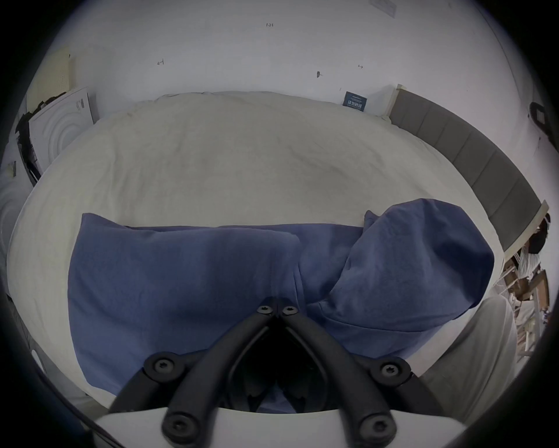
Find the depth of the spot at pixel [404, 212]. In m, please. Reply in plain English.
0.131 metres or so.

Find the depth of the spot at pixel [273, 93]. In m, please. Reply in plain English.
0.747 metres or so.

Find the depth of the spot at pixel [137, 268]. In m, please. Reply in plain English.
0.100 metres or so.

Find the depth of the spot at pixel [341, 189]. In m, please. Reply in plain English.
0.225 metres or so.

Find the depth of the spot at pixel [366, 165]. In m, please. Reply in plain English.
0.290 metres or so.

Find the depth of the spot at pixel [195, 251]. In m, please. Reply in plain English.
0.114 metres or so.

